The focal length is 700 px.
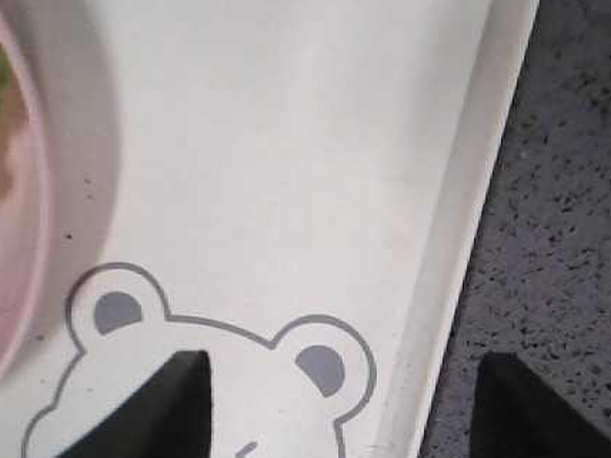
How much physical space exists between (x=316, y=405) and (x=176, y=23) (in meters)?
0.13

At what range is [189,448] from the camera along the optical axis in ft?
0.33

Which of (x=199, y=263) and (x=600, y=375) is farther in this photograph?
(x=199, y=263)

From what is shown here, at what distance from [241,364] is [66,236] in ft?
0.24

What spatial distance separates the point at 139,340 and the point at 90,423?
34 mm

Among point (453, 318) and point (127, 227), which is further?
point (127, 227)

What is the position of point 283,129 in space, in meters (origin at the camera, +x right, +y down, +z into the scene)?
(-0.007, -0.032, 0.229)

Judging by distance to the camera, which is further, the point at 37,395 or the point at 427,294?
the point at 37,395

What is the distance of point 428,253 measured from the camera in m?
0.23

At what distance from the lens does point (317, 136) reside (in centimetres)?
22.8

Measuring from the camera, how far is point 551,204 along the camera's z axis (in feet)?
0.69

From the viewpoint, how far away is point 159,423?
0.298 ft

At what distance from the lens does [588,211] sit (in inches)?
8.22

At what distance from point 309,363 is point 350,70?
0.317 feet

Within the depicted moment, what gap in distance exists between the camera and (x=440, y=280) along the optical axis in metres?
0.23

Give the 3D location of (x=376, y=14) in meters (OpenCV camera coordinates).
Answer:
(0.022, -0.068, 0.223)

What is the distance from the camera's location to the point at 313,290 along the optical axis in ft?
0.76

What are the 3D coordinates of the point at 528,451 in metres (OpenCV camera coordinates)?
(0.029, 0.029, 0.090)

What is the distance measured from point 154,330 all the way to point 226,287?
0.095ft

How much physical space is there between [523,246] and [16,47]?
6.40 inches

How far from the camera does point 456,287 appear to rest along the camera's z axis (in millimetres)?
228
